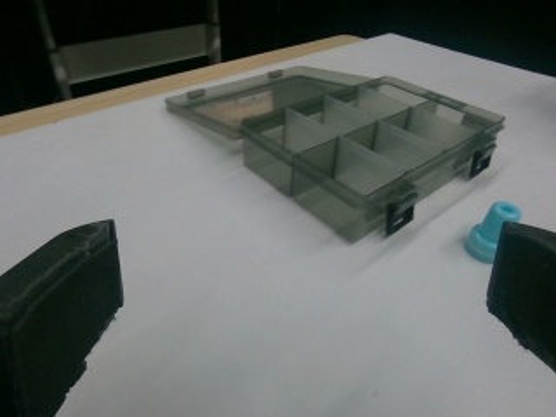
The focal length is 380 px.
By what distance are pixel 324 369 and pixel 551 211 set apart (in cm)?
24.0

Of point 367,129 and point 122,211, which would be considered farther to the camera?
point 367,129

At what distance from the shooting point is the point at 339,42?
0.697 meters

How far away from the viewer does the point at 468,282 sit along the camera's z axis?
0.243m

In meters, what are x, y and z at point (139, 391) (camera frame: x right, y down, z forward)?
(-0.066, 0.088, 0.178)

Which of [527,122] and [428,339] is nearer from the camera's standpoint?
[428,339]

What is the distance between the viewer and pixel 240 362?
0.193 m

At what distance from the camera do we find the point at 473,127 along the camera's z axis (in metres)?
0.350

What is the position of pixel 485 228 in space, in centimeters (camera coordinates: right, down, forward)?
(13.6, 1.3, 24.9)

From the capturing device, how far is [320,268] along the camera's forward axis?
0.244 m

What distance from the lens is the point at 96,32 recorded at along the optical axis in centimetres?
156.3

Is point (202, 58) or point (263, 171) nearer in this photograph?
point (263, 171)

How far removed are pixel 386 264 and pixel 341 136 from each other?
0.342 feet

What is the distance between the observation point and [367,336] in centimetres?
20.9

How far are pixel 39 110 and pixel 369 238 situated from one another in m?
0.419

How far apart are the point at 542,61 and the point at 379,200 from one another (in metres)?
0.640

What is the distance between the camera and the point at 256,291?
0.747ft

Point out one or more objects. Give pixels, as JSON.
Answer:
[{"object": "little blue cap", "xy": [496, 231]}]
